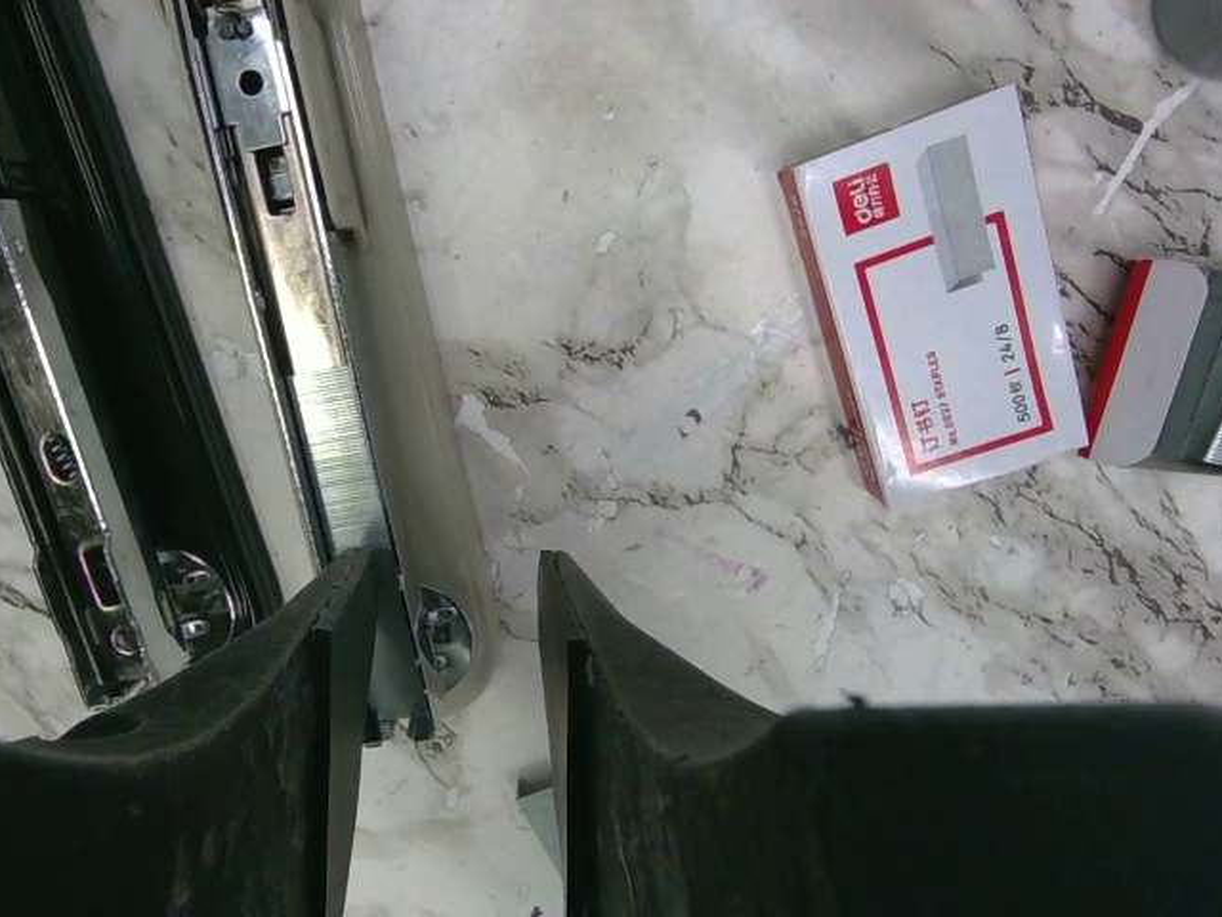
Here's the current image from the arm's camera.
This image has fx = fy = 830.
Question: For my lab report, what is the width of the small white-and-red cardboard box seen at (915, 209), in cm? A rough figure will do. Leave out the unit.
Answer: 4

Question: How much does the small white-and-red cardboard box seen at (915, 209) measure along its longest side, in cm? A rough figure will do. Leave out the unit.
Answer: 7

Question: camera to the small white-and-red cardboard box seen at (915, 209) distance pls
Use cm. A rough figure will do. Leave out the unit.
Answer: 15

